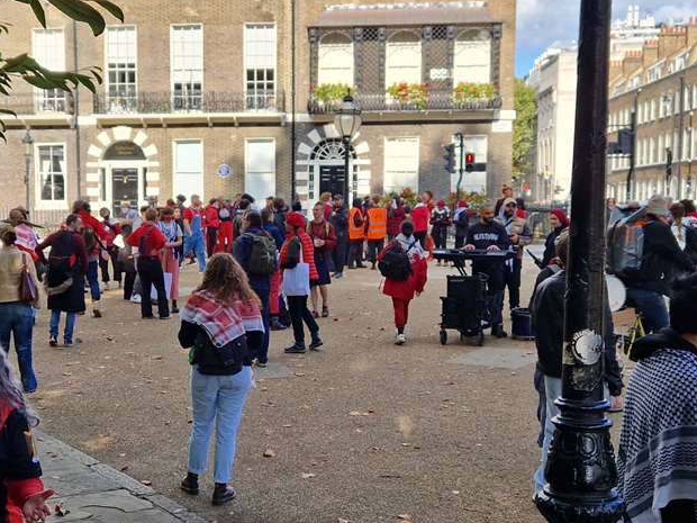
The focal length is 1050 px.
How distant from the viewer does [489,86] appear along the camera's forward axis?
39727 millimetres

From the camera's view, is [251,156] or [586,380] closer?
[586,380]

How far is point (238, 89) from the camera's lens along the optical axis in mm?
41438

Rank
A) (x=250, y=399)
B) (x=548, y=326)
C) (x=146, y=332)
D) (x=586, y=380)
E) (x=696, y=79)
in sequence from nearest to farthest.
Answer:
(x=586, y=380), (x=548, y=326), (x=250, y=399), (x=146, y=332), (x=696, y=79)

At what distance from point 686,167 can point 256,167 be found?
39.6 meters

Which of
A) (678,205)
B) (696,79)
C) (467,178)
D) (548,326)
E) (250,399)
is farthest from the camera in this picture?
(696,79)

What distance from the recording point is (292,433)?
30.3 feet

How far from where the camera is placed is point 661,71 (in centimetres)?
7847

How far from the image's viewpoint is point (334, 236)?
21295 millimetres

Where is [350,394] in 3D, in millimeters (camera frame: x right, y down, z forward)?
(10, 1379, 10931)

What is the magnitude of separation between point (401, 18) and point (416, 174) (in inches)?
233

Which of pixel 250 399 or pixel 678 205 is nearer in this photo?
pixel 250 399

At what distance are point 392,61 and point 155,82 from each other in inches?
368

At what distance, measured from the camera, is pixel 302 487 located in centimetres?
761

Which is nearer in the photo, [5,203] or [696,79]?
[5,203]

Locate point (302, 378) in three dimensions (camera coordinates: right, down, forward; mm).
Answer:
(-520, 1317, 11821)

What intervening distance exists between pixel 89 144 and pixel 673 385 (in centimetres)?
3958

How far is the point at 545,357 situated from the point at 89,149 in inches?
1461

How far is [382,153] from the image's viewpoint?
134ft

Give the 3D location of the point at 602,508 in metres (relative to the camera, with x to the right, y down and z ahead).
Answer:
(0.74, 0.73, 3.13)

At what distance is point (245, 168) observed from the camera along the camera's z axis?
4141 centimetres

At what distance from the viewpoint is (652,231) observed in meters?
10.1

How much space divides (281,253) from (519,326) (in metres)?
3.53
